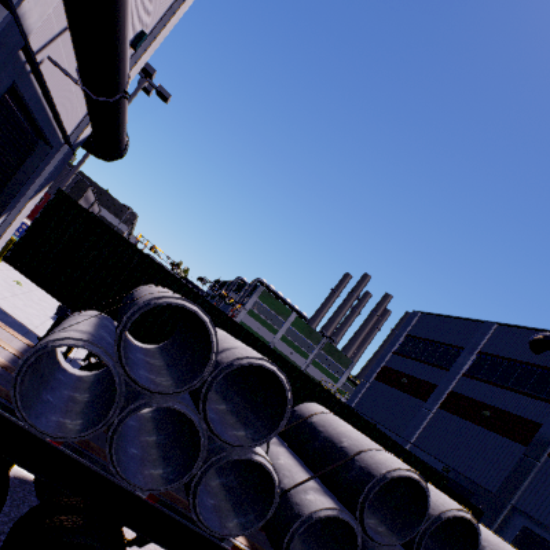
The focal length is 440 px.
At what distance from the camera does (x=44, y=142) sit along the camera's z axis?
13350 millimetres

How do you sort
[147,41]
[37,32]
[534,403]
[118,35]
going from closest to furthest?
[118,35]
[37,32]
[147,41]
[534,403]

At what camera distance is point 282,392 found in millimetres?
4006

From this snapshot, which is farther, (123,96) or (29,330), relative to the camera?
(29,330)

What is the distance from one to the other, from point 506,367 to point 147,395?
29.2 m

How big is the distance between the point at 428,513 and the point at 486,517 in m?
21.9

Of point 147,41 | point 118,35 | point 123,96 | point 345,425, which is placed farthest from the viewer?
point 147,41

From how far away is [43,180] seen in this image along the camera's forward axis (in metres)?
14.4

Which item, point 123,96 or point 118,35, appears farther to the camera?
point 123,96

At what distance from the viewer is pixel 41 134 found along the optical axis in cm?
1224

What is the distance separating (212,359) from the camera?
3671 millimetres

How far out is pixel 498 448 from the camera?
2423 centimetres

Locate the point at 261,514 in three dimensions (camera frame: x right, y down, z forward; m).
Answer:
(-0.13, 2.30, 3.90)

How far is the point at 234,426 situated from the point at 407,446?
2826cm

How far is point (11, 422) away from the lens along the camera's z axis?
3.65 metres

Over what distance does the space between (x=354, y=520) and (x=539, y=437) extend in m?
23.3

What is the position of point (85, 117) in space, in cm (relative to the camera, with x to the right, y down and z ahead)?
(-627, -502, 1487)

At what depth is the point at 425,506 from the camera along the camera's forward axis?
4469 millimetres

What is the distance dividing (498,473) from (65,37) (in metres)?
26.3

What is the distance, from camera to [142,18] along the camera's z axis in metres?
13.8

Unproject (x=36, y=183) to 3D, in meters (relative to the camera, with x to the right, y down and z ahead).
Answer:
(-7.84, -2.87, 14.34)

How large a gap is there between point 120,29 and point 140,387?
6.48m

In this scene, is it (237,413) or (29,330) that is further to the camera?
(29,330)
